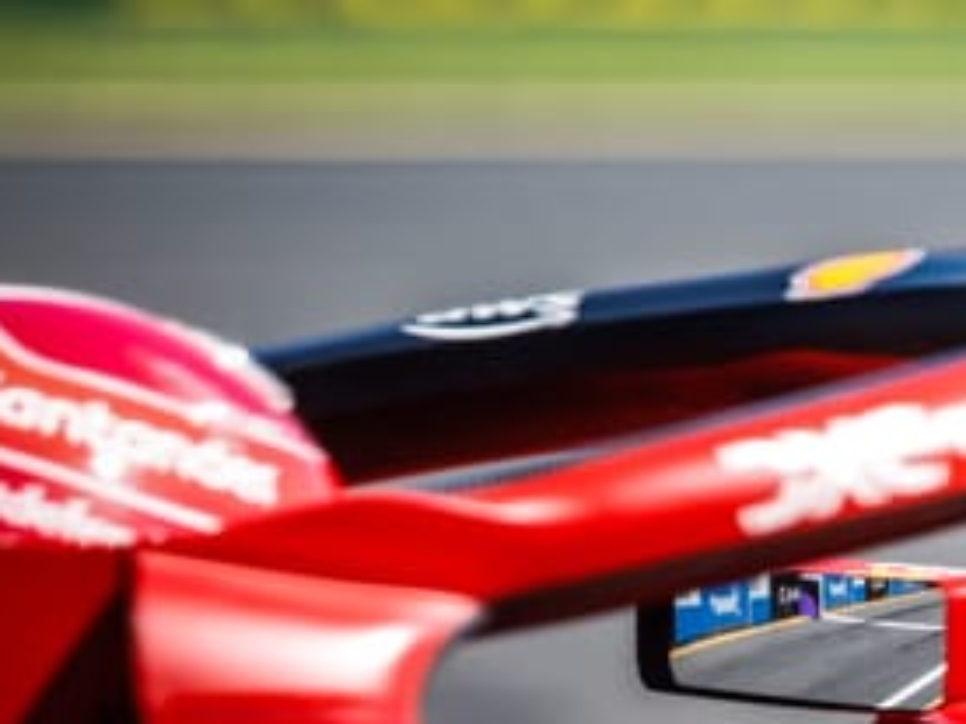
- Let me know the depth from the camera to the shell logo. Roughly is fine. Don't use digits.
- one hundred fifty-two centimetres
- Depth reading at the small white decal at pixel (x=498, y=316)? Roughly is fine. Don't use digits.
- one hundred fifty-three centimetres
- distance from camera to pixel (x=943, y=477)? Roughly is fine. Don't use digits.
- one hundred thirty-four centimetres
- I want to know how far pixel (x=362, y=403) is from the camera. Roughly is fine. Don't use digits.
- one hundred fifty-two centimetres
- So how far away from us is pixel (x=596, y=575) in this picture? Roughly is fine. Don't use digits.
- one hundred thirty-two centimetres
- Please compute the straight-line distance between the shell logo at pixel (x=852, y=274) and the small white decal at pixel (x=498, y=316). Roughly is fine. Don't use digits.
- fifteen centimetres
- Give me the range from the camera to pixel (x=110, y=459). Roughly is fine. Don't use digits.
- one hundred thirty-four centimetres
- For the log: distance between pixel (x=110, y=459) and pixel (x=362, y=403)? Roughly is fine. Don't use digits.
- nineteen centimetres
